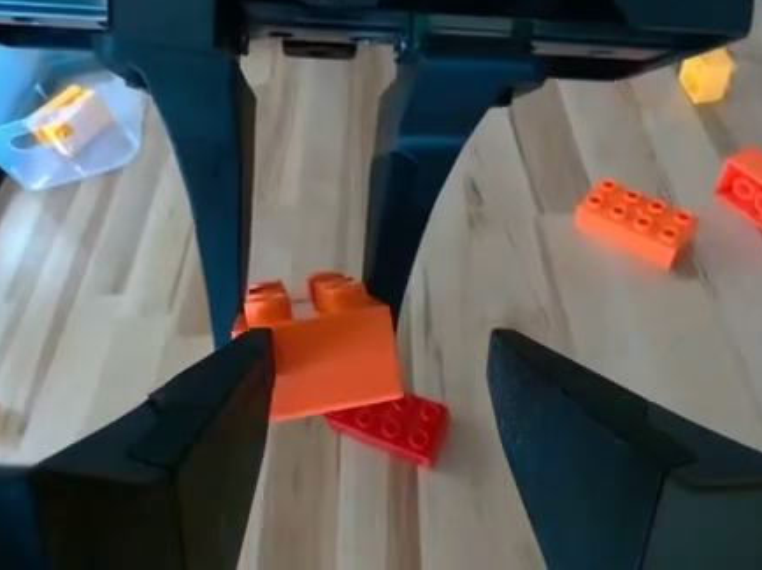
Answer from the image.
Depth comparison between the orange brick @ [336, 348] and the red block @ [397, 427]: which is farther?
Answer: Of the pair the orange brick @ [336, 348] and the red block @ [397, 427], the one farther out is the red block.
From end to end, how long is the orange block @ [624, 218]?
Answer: Tip to tip, the orange block @ [624, 218] measures about 6.5 cm.
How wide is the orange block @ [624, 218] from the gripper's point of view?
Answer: The breadth of the orange block @ [624, 218] is about 3.7 cm.
